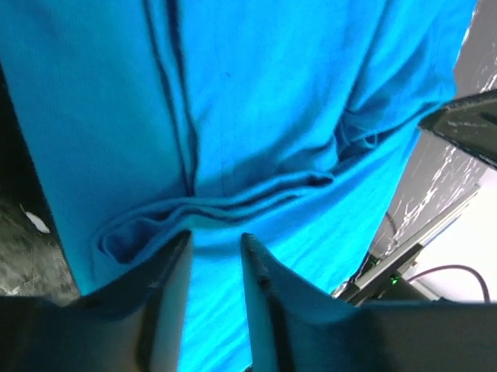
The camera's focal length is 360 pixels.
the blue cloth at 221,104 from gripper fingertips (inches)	2.3
